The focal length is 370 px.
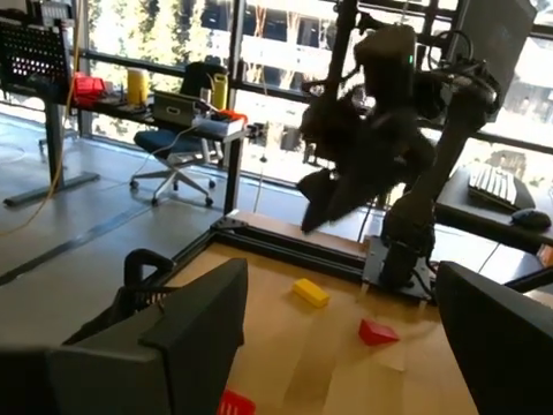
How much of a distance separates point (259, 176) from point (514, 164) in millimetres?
2340

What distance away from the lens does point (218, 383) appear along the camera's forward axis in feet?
0.275

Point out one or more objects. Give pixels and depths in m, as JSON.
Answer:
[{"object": "red block", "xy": [378, 334], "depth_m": 0.551}, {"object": "yellow block", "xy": [310, 293], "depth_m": 0.632}]

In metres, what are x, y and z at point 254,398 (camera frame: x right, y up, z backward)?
(-0.026, -0.227, -0.443)

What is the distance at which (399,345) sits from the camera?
22.09 inches

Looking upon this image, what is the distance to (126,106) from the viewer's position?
7.394 ft

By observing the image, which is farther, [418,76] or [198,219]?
[198,219]

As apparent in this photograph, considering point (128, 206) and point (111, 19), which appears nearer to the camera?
point (128, 206)

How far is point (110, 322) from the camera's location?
48.5cm

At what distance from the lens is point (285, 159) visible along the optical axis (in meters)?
3.548

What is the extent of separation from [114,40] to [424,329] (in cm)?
398.9

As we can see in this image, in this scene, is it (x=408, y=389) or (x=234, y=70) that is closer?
(x=408, y=389)

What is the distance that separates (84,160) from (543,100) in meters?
4.169

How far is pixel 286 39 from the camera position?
326.5 centimetres

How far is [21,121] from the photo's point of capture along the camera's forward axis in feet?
13.998

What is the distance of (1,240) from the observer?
7.522 feet

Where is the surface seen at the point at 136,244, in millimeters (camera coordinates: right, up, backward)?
(-894, -242, -2461)

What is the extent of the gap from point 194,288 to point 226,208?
257.4 centimetres
